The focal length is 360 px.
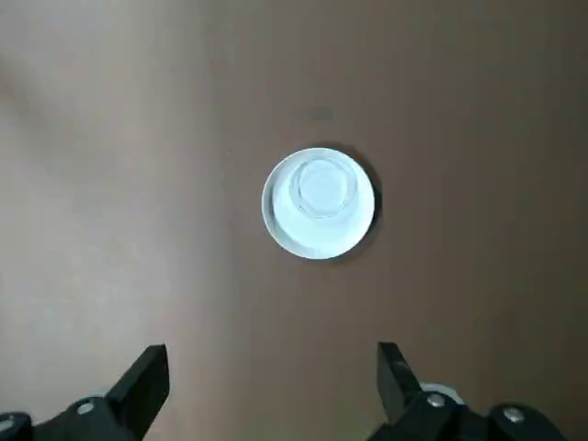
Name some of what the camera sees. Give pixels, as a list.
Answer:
- smaller clear petri dish [318,189]

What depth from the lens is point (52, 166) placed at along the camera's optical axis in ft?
1.990

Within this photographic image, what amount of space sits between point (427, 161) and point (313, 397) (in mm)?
473

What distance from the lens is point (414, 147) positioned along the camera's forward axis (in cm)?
58.8

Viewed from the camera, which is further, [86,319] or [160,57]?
[86,319]

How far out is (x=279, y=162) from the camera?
59.8 cm

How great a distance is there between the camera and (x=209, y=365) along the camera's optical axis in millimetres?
657

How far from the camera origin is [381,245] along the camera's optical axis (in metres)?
0.616

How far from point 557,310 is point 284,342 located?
0.487 meters

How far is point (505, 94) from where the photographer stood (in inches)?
22.46

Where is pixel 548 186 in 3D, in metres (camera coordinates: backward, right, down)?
(-0.591, 0.425, -0.060)

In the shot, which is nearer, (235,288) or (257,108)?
(257,108)

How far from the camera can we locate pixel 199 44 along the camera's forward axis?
0.570 m

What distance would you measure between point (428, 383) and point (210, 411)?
41.1cm

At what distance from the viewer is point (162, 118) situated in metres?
0.590

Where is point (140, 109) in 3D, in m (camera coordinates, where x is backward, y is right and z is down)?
(-0.589, -0.258, -0.187)

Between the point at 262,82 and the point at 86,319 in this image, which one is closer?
the point at 262,82

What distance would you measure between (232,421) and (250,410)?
4.2cm
